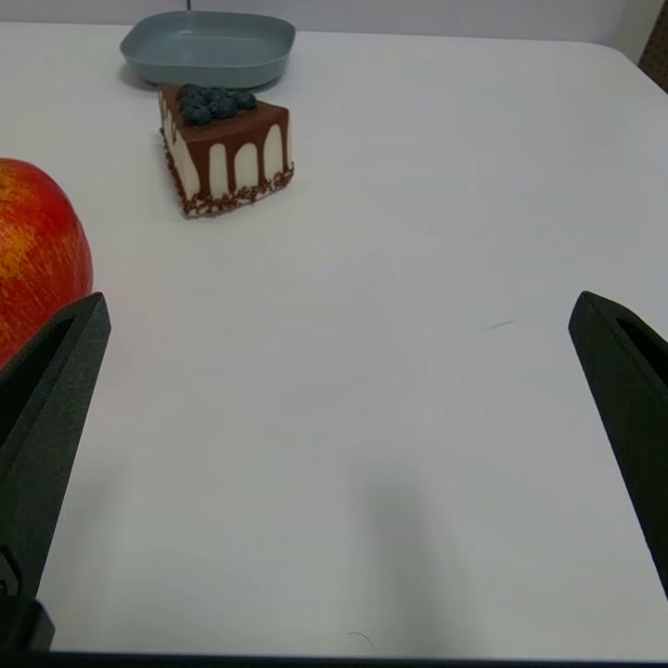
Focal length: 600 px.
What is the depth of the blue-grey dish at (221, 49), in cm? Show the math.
Physical span ~ 13.4 cm
Edges: (122, 43), (287, 53)
Span in pixels = sqrt((287 - 122)**2 + (53 - 43)**2) = 165 px
Distance from the camera = focal length * physical span / span in pixels = 600 * 13.4 / 165 = 48.7 cm
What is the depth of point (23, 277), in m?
0.209
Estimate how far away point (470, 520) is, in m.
0.202
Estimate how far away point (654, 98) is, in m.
0.473
